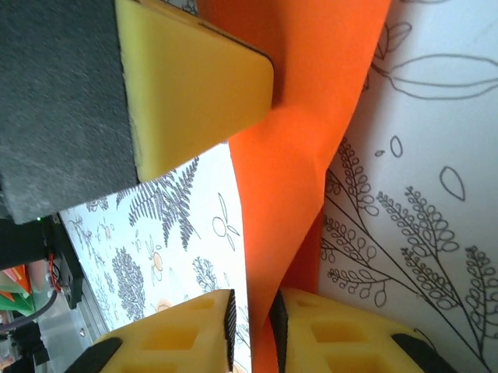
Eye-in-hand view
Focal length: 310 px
Operator: Is the paper at pixel column 296, row 155 on the left or right of the gripper as seen in the photo? Tell me briefly.
Robot: Easy: right.
Operator: In the camera's picture, would you move the gripper up or down to point at the paper at pixel column 296, row 155? Answer in a sentence.
Robot: Move up in the image.
Operator: What is the remaining forward travel for the fingers to reach the paper at pixel column 296, row 155? Tell me briefly.
Robot: 0.7 centimetres ahead.
